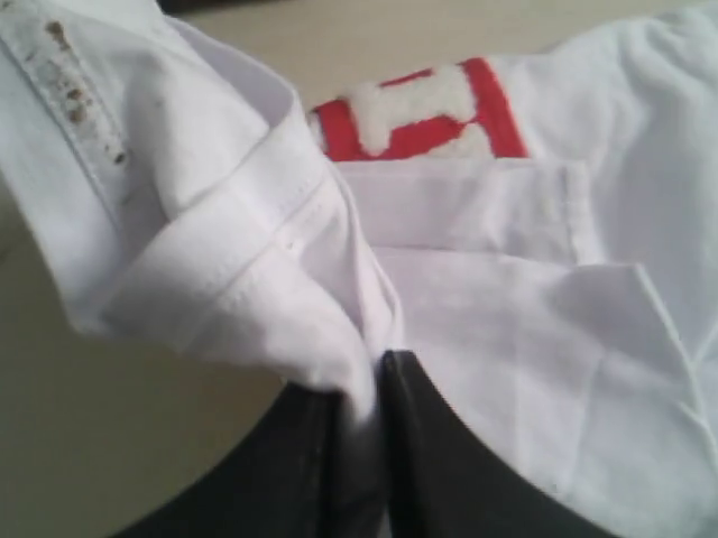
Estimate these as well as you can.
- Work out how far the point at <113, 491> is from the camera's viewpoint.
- It's about 7.6 in away.
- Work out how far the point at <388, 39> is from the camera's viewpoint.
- It's about 10.3 in away.
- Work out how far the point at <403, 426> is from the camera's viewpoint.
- It's about 3.4 in away.
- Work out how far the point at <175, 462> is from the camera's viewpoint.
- It's about 7.7 in away.
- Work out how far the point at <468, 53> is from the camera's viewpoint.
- It's about 10.1 in away.
